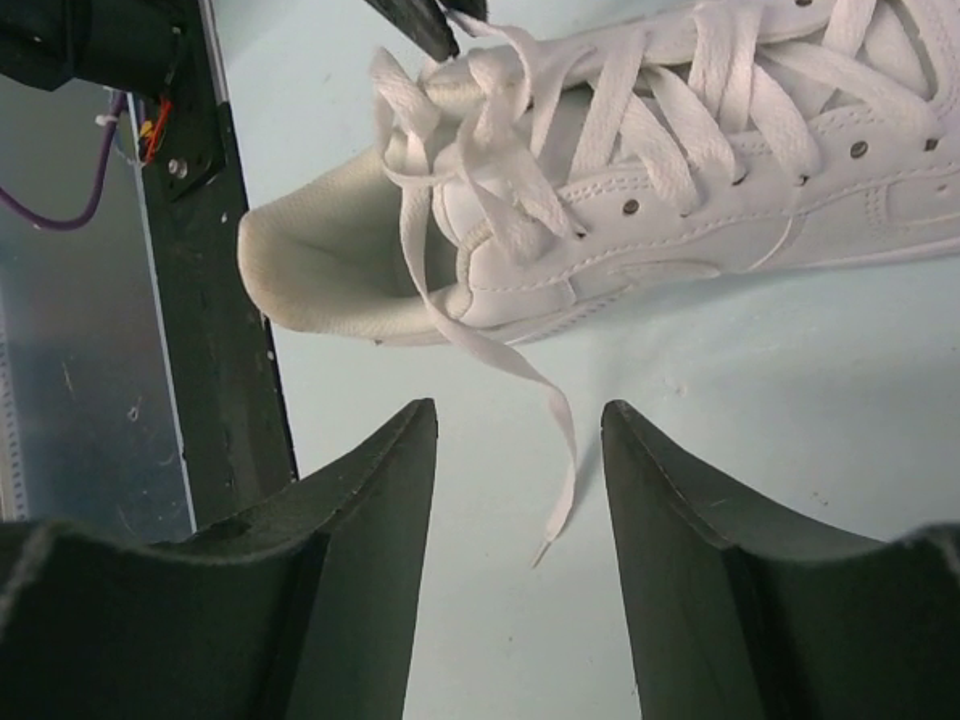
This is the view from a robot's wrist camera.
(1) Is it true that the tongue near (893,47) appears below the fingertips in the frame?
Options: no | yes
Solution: no
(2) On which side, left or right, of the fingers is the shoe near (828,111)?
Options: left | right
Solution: right
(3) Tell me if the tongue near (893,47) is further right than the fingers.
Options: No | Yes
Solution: Yes
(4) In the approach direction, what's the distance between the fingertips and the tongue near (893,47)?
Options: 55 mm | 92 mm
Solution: 55 mm
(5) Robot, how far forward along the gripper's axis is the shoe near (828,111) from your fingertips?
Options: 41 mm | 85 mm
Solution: 41 mm
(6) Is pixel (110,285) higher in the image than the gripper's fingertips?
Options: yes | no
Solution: yes
